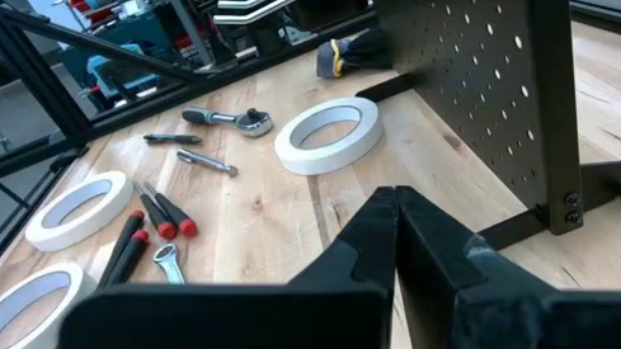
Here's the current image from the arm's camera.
fingertip offset to the wrench @ x=165, y=255: 6.8 inches to the left, 6.7 inches down, 7.7 inches forward
